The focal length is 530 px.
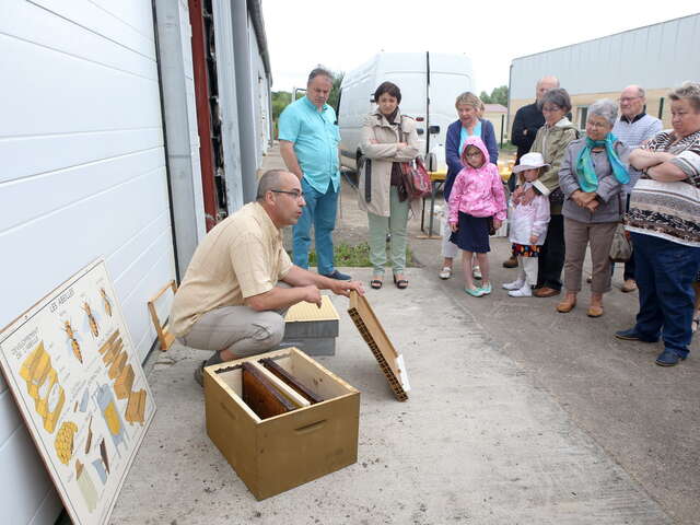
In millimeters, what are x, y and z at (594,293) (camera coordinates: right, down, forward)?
(2096, 267, 4543)

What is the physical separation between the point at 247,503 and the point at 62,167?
64.1 inches

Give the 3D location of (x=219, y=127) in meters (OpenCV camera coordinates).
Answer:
(-1.37, -1.42, 5.56)

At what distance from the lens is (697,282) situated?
163 inches

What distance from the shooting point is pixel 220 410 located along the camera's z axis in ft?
7.97

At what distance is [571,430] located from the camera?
9.24 feet

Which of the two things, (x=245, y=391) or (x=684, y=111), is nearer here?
(x=245, y=391)

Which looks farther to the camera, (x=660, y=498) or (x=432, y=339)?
(x=432, y=339)

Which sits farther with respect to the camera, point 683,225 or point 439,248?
point 439,248

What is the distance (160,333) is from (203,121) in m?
2.55

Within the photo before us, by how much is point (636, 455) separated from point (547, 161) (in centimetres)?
286

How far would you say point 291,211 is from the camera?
278cm

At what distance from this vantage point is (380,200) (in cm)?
491

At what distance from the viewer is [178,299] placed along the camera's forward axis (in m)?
2.93

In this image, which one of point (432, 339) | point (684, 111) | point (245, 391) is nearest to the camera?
point (245, 391)

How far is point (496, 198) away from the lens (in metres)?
4.76

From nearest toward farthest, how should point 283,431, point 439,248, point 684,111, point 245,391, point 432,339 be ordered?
point 283,431 < point 245,391 < point 684,111 < point 432,339 < point 439,248

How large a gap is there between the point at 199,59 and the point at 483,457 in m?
4.56

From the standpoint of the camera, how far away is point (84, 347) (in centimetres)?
222

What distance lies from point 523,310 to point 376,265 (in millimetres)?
1429

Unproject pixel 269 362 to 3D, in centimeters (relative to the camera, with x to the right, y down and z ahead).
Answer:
(-42, 52, 275)

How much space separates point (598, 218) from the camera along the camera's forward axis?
4238 mm

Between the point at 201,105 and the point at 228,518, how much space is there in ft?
13.8
